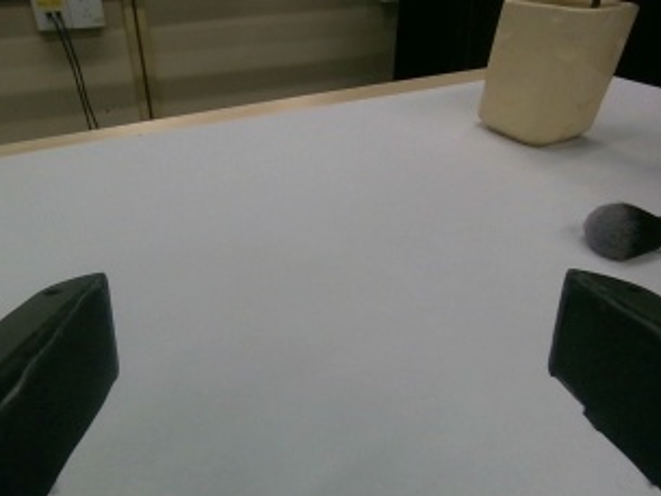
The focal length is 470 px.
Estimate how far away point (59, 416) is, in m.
0.074
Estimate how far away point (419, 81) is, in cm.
65.5
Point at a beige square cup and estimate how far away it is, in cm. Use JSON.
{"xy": [562, 37], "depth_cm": 35.7}
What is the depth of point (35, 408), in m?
0.068
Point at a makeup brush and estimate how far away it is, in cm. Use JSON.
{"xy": [625, 232], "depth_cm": 26.6}
